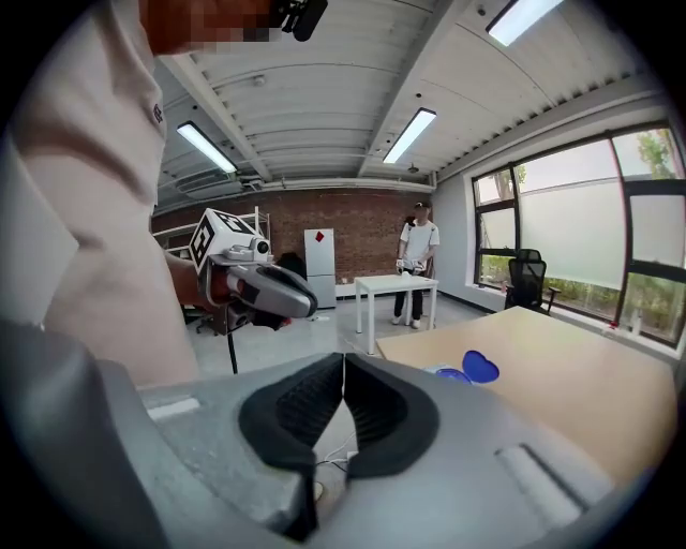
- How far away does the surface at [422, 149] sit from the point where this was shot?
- ~2.51 metres.
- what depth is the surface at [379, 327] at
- ~2.48 metres.
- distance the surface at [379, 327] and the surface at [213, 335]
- ~2.77 metres.
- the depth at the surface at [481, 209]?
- ~2.75 metres.
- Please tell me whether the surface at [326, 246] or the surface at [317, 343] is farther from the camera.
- The surface at [326, 246].
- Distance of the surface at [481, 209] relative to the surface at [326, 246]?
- ~3.47 metres.
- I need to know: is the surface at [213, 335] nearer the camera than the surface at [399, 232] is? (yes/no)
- Yes.
